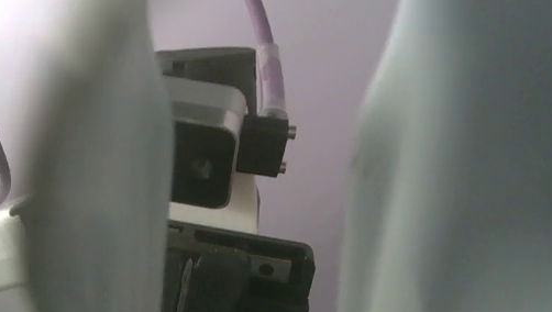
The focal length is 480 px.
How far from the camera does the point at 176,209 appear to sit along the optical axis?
192 millimetres

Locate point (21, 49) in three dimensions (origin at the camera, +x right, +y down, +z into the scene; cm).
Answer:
(-33.2, -14.0, 59.3)

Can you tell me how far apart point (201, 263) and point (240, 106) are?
0.059 metres

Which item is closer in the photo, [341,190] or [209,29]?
[209,29]

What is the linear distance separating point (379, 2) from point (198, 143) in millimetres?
541

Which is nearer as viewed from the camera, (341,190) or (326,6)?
(326,6)

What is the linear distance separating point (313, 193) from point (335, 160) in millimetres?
54

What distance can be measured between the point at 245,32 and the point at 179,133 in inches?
19.51

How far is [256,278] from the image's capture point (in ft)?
0.659

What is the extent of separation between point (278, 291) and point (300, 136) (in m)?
0.464

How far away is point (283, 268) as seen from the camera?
20.2cm

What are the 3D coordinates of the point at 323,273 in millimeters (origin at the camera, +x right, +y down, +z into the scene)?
(68, 172, 702)

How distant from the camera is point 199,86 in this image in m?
0.170

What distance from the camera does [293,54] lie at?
2.094 feet

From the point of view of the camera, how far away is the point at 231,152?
0.524 ft

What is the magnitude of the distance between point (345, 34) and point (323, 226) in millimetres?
261

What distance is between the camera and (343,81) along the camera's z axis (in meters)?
0.653

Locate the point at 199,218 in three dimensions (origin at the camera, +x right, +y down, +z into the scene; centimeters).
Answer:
(-3.2, 2.6, 19.7)

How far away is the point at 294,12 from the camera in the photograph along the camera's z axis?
63.0 centimetres

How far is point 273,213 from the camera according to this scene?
26.69 inches
